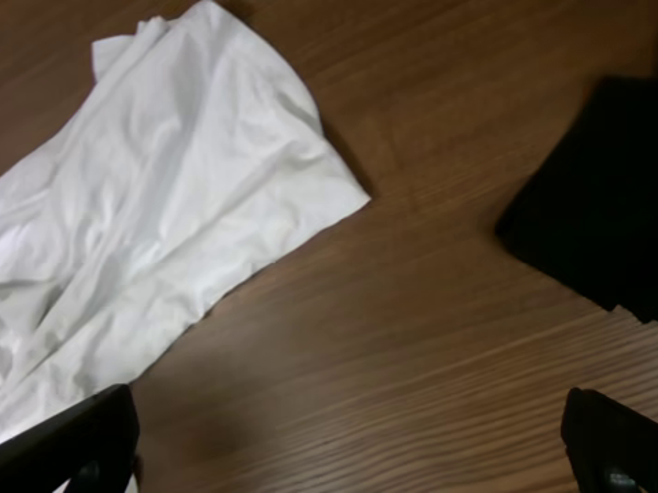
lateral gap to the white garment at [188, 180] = 15.6 centimeters to the left
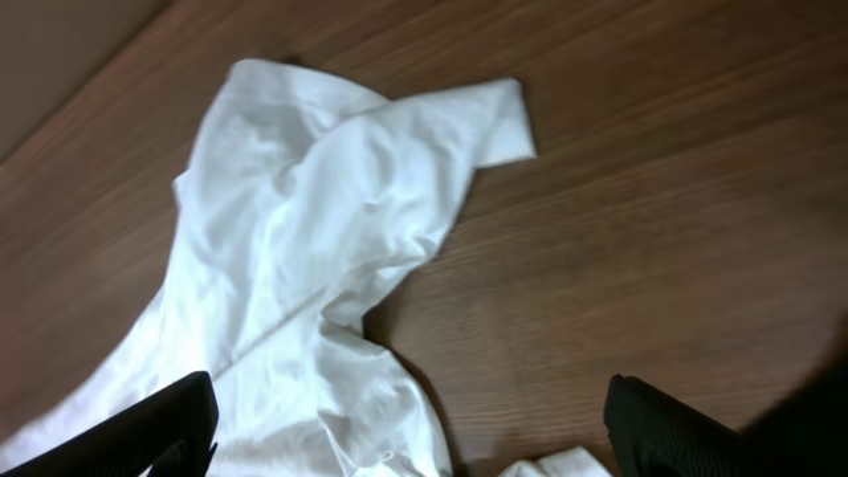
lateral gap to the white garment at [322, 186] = 6.7 centimeters to the left
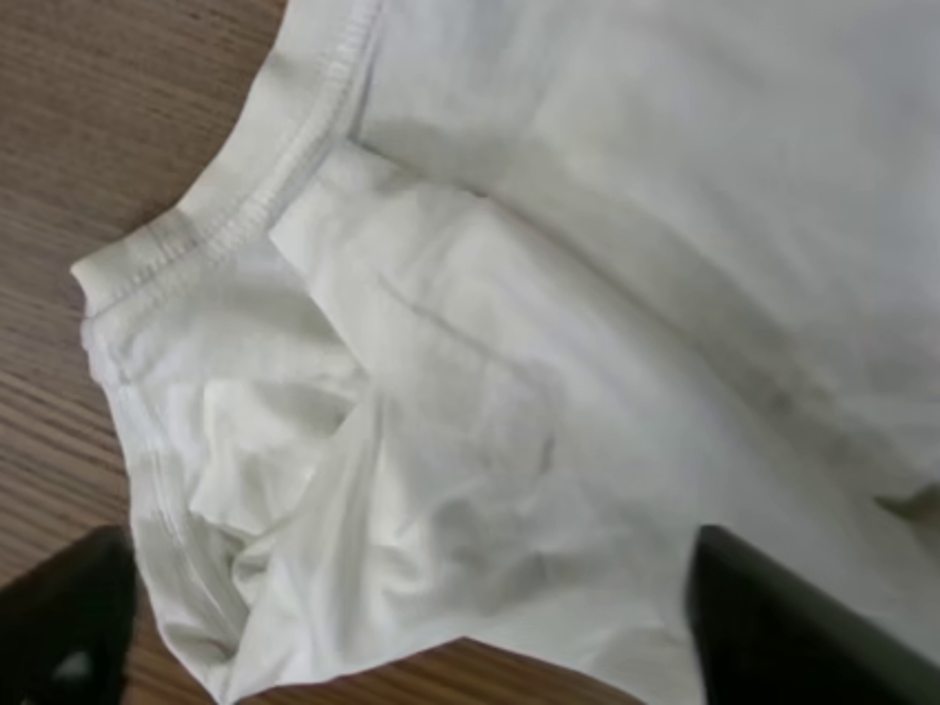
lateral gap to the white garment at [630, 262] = 5.5 centimeters to the right
